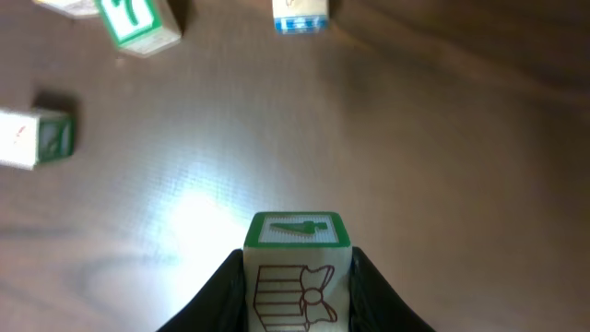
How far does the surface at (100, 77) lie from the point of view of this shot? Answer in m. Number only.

0.199

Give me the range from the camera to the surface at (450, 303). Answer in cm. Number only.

23.0

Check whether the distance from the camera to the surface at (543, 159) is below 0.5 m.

Yes

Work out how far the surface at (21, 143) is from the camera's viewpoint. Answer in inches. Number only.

6.9

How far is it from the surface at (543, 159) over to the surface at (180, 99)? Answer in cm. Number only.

25.4

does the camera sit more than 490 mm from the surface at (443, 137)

No

